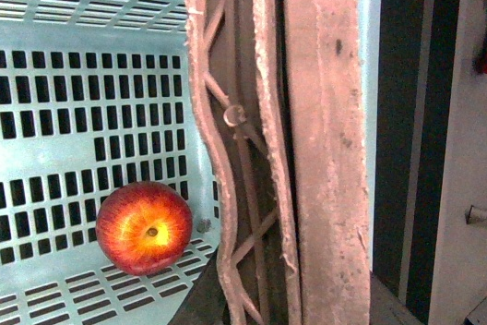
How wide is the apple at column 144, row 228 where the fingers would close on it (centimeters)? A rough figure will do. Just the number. 8
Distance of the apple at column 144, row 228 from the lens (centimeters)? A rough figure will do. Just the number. 31
